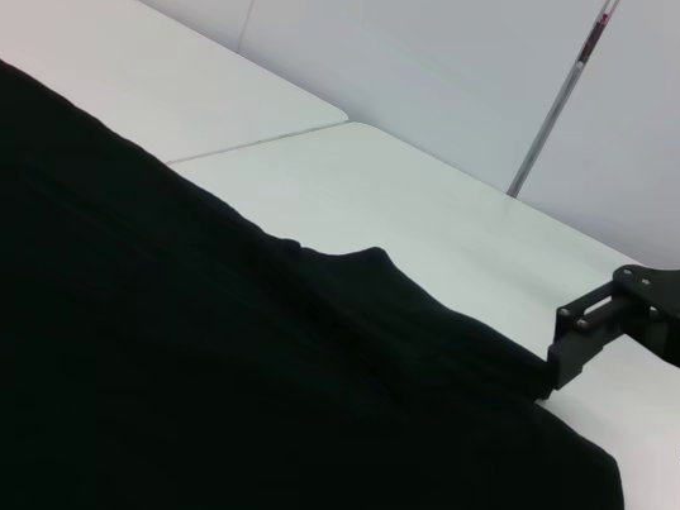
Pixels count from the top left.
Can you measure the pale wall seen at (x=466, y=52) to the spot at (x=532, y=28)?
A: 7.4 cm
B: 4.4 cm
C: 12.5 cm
A: 7.4 cm
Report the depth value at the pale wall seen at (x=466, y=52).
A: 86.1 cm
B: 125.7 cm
A: 86.1 cm
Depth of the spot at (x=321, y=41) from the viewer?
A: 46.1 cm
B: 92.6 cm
B: 92.6 cm
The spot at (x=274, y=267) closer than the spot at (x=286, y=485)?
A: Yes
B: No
B: No
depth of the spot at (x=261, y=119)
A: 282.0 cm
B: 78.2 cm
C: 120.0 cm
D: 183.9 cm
B: 78.2 cm
